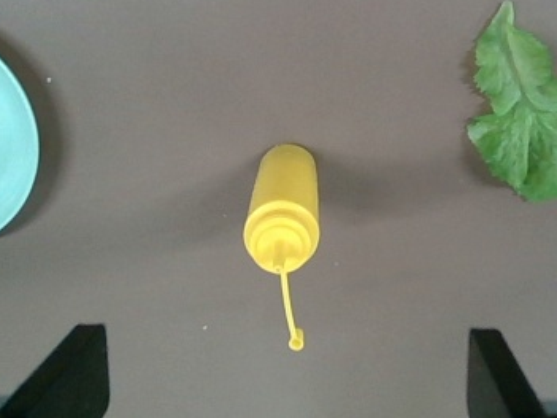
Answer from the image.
### Please report the distance between the fingertips and the lettuce leaf.
Roughly 400mm.

### Would the gripper still be short of the yellow squeeze bottle after advancing 150mm in the direction it points?
Yes.

### Exercise: find the lateral displacement from the fingertips to the yellow squeeze bottle.
18mm left.

